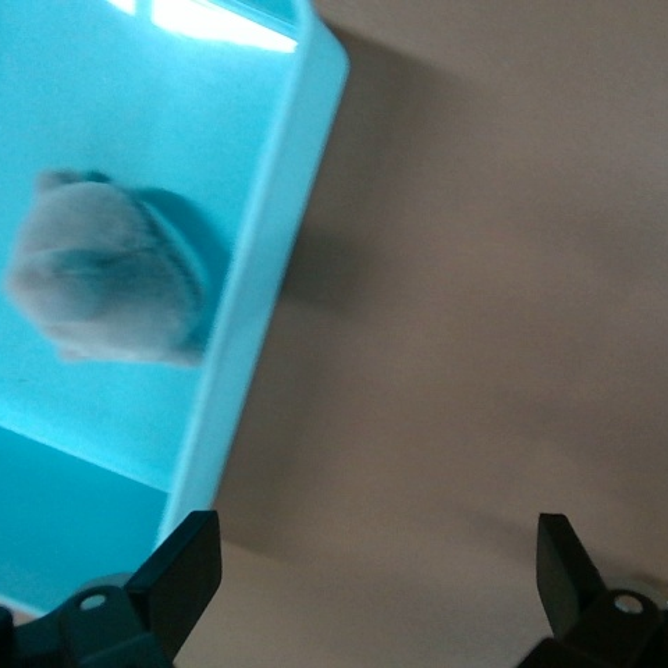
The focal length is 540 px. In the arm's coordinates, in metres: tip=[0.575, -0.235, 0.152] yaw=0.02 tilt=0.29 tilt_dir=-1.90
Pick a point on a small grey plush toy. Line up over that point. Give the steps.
Small grey plush toy: at (103, 279)
Going straight down, the gripper lands at: (420, 352)
Error right in the image: about -0.132 m
Error up in the image: about 0.061 m
Image right, in the arm's axes = (cos(yaw), sin(yaw)) = (cos(0.02), sin(0.02)) = (1.000, 0.020)
Image up, in the arm's axes = (-sin(yaw), cos(yaw)) = (-0.020, 1.000)
Move = error right * image right + error up * image up = -0.132 * (1.000, 0.020) + 0.061 * (-0.020, 1.000) = (-0.133, 0.058) m
Goal = tip + move = (0.575, -0.235) + (-0.133, 0.058) = (0.442, -0.177) m
Distance to move = sqrt((-0.133)^2 + 0.058^2) = 0.145 m
Already lined up (within 0.02 m)? 0.145 >= 0.02, so no
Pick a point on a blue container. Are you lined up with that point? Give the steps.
Blue container: at (195, 100)
Going straight down, the gripper lands at: (420, 352)
Error right in the image: about -0.112 m
Error up in the image: about 0.136 m
Image right, in the arm's axes = (cos(yaw), sin(yaw)) = (cos(0.02), sin(0.02)) = (1.000, 0.020)
Image up, in the arm's axes = (-sin(yaw), cos(yaw)) = (-0.020, 1.000)
Move = error right * image right + error up * image up = -0.112 * (1.000, 0.020) + 0.136 * (-0.020, 1.000) = (-0.115, 0.134) m
Goal = tip + move = (0.575, -0.235) + (-0.115, 0.134) = (0.460, -0.101) m
Distance to move = sqrt((-0.115)^2 + 0.134^2) = 0.177 m
Lined up (within 0.02 m)? 0.177 >= 0.02, so no
